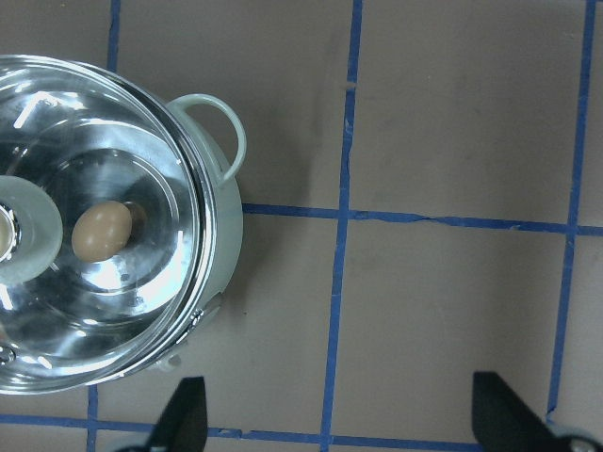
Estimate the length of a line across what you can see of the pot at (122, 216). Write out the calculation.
Physical size: about 21.6 cm
Edges: (122, 78), (122, 376)
Size in pixels = 376 - 78 = 298 px
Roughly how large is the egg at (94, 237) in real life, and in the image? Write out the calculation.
Physical size: about 5.8 cm
Edges: (77, 256), (125, 207)
Size in pixels = sqrt((125 - 77)^2 + (256 - 207)^2) = 69 px
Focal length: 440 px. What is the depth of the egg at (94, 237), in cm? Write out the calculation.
Distance from the camera = focal length * physical size / size in pixels = 440 * 5.8 / 69 = 37.0 cm
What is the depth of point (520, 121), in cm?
44.1
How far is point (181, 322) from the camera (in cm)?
31.9
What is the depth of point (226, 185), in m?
0.334
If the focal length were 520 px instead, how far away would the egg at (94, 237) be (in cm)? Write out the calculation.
Distance from the camera = focal length * physical size / size in pixels = 520 * 5.8 / 69 = 43.7 cm
